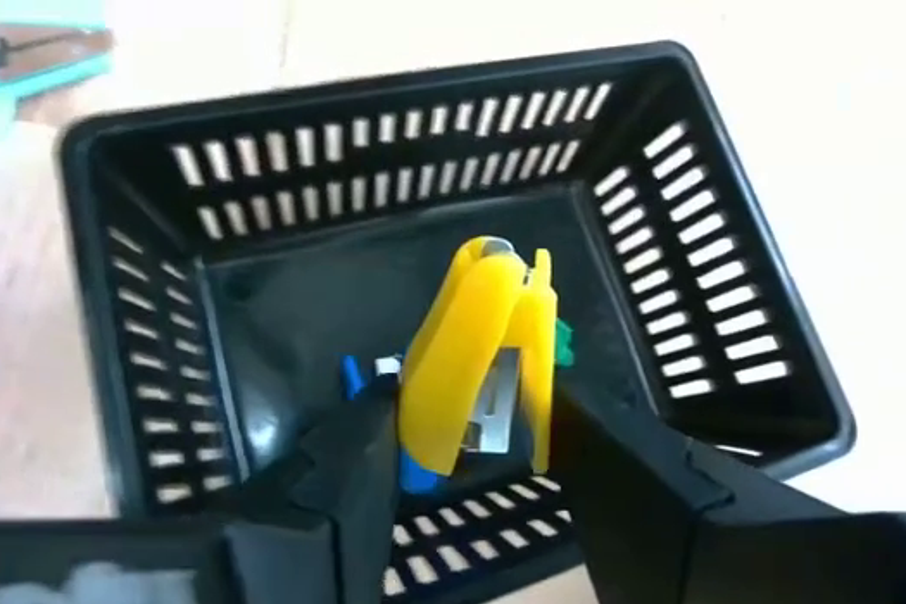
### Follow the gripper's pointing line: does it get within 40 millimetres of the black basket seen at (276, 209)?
no

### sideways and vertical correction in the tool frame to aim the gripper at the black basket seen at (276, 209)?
54 millimetres to the left and 27 millimetres up

